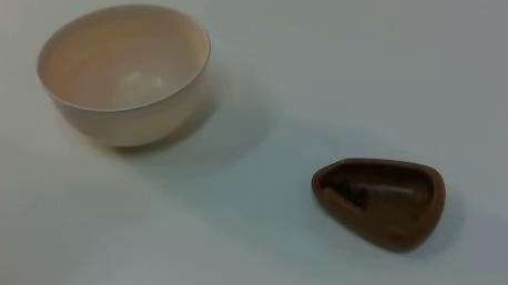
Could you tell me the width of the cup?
The estimated width of the cup is 90 mm.
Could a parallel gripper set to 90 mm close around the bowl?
No.
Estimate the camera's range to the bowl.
The camera sees the bowl at a depth of 630 mm.
